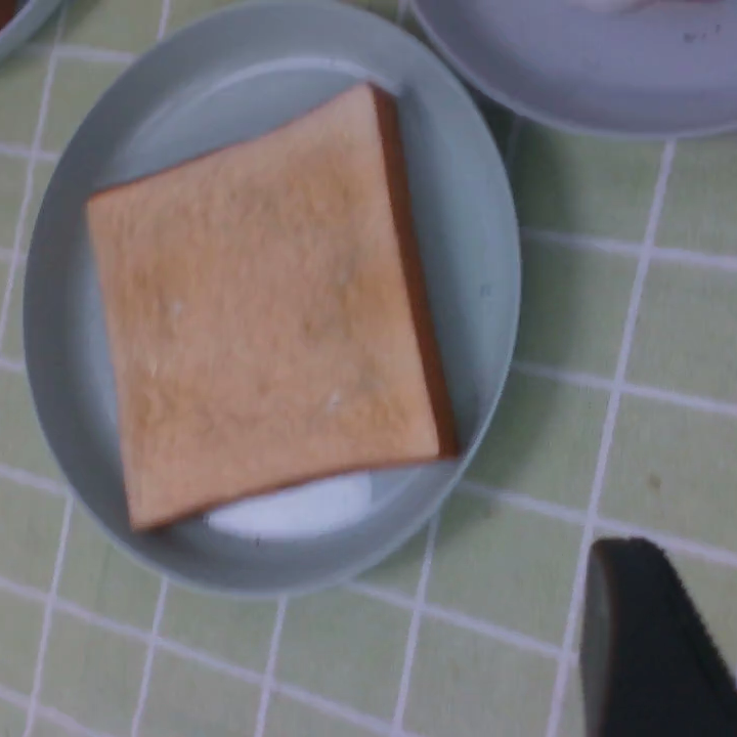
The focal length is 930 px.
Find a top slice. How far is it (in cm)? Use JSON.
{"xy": [273, 349], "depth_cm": 30.0}
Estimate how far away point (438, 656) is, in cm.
29.9
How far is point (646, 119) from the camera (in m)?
0.271
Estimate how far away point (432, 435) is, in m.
0.280
